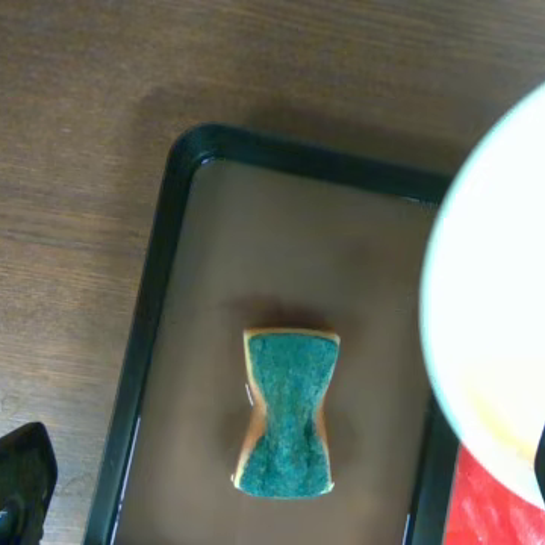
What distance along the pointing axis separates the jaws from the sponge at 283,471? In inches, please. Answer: 4.8
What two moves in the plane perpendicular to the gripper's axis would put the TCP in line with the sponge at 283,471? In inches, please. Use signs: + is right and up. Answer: (-0.3, -5.6)
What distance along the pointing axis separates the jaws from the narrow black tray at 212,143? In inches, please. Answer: 8.6
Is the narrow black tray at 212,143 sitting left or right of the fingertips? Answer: left
